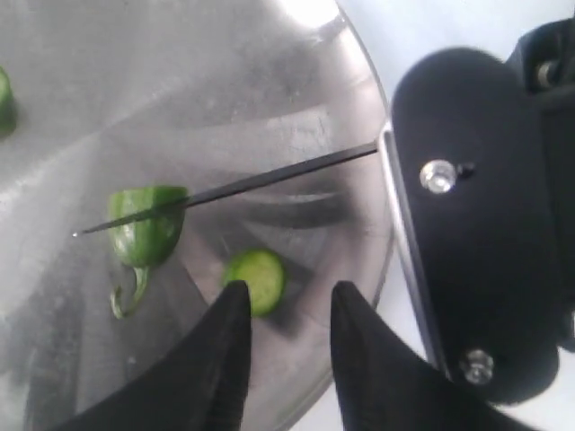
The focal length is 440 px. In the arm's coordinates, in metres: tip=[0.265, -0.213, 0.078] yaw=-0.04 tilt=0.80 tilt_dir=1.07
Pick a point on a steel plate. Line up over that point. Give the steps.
Steel plate: at (199, 94)
Going straight down, the gripper lands at: (230, 325)
Offset right in the image ~ -0.018 m
Offset up in the image ~ 0.097 m
Image right, in the arm's axes = (cos(yaw), sin(yaw)) = (cos(-0.04), sin(-0.04)) = (0.999, -0.040)
Image up, in the arm's axes = (-sin(yaw), cos(yaw)) = (0.040, 0.999)
Move = offset right * image right + offset up * image up = -0.018 * (0.999, -0.040) + 0.097 * (0.040, 0.999) = (-0.014, 0.098) m
New position = tip + move = (0.265, -0.213) + (-0.014, 0.098) = (0.251, -0.115) m
Length of the move = sqrt((-0.014)**2 + 0.098**2) = 0.099 m
Lined up to begin with (within 0.02 m)? 0.099 >= 0.02, so no
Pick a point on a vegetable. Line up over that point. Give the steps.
Vegetable: at (258, 267)
Going straight down, the gripper lands at: (230, 325)
Offset right in the image ~ 0.008 m
Offset up in the image ~ 0.021 m
Image right, in the arm's axes = (cos(yaw), sin(yaw)) = (cos(-0.04), sin(-0.04)) = (0.999, -0.040)
Image up, in the arm's axes = (-sin(yaw), cos(yaw)) = (0.040, 0.999)
Move = offset right * image right + offset up * image up = 0.008 * (0.999, -0.040) + 0.021 * (0.040, 0.999) = (0.009, 0.021) m
New position = tip + move = (0.265, -0.213) + (0.009, 0.021) = (0.274, -0.192) m
Length of the move = sqrt(0.009**2 + 0.021**2) = 0.023 m
Lined up to begin with (within 0.02 m)? 0.023 >= 0.02, so no
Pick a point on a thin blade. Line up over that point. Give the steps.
Thin blade: at (312, 165)
Going straight down, the gripper lands at: (230, 325)
Offset right in the image ~ 0.036 m
Offset up in the image ~ 0.072 m
Image right, in the arm's axes = (cos(yaw), sin(yaw)) = (cos(-0.04), sin(-0.04)) = (0.999, -0.040)
Image up, in the arm's axes = (-sin(yaw), cos(yaw)) = (0.040, 0.999)
Move = offset right * image right + offset up * image up = 0.036 * (0.999, -0.040) + 0.072 * (0.040, 0.999) = (0.039, 0.070) m
New position = tip + move = (0.265, -0.213) + (0.039, 0.070) = (0.304, -0.143) m
Length of the move = sqrt(0.039**2 + 0.070**2) = 0.080 m
Lined up to begin with (within 0.02 m)? 0.080 >= 0.02, so no
